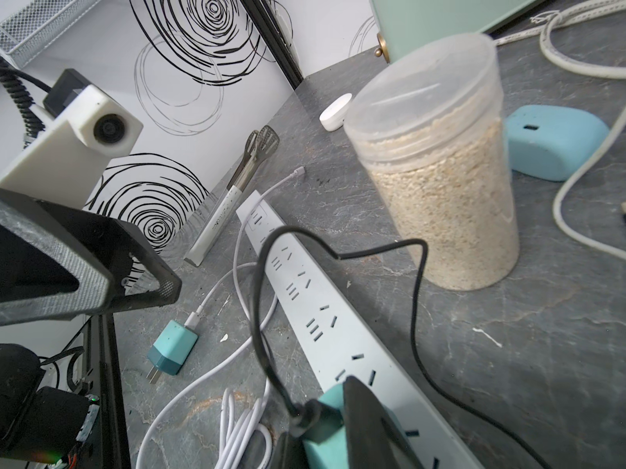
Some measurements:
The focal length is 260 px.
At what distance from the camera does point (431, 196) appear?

It's about 130 mm away.

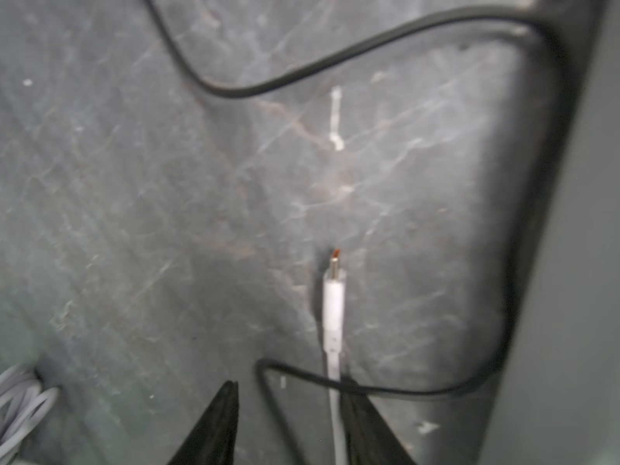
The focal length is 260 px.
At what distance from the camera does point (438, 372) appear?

It's about 90 mm away.

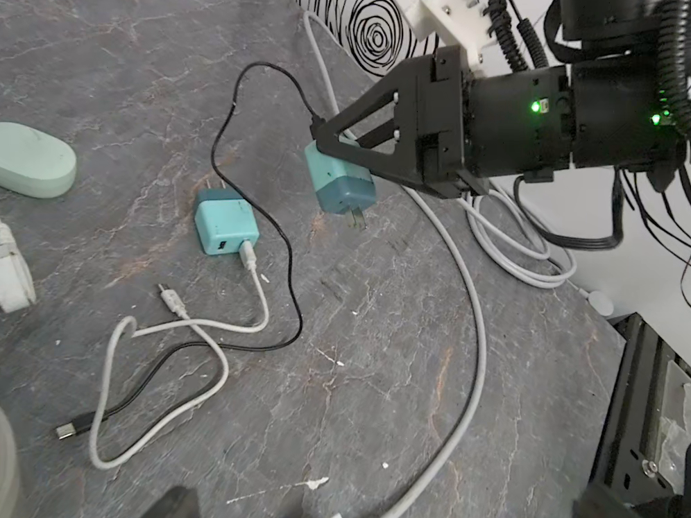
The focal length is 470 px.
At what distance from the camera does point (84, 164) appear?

It's about 379 mm away.

